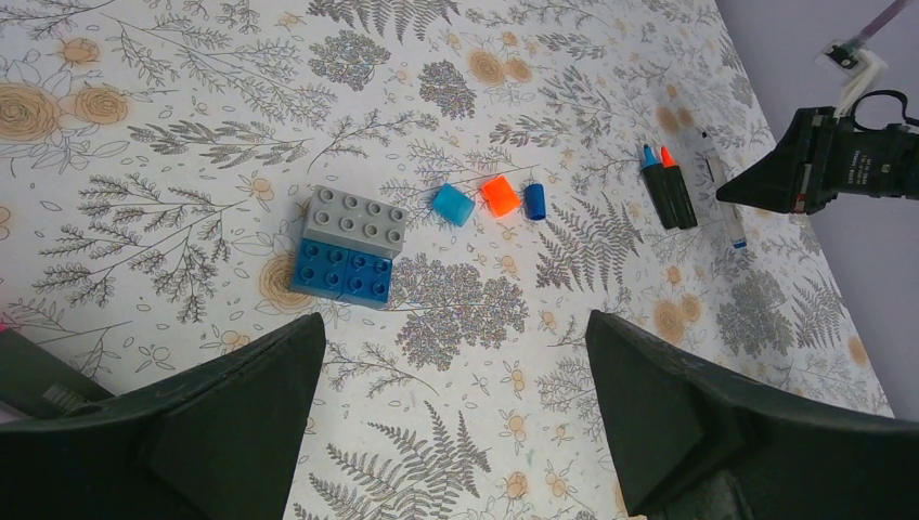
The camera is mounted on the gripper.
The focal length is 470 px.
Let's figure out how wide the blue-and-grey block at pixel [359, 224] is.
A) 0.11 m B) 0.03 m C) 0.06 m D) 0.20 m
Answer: B)
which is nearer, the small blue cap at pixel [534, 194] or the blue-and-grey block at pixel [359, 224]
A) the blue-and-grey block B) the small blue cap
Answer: A)
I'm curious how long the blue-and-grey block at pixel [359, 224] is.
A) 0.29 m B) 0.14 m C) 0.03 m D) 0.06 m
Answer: D)
